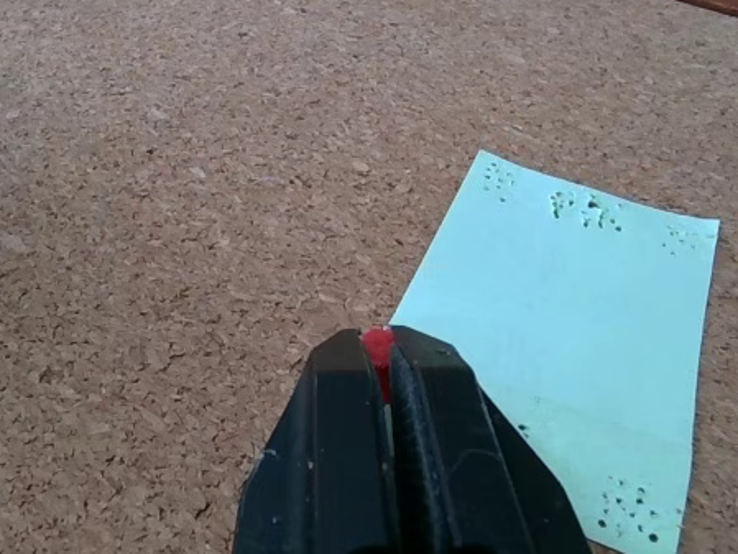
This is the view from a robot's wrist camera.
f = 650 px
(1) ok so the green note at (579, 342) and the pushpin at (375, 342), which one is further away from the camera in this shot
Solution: The green note sits farther back.
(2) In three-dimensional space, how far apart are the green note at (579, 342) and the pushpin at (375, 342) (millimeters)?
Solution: approx 41 mm
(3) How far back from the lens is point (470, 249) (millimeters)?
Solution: 130 mm or so.
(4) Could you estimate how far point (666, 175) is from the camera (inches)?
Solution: Looks like 5.9 in.
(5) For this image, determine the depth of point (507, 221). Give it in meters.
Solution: Roughly 0.136 m from the viewpoint.
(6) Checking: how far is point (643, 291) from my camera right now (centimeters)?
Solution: It's 12.6 cm away.
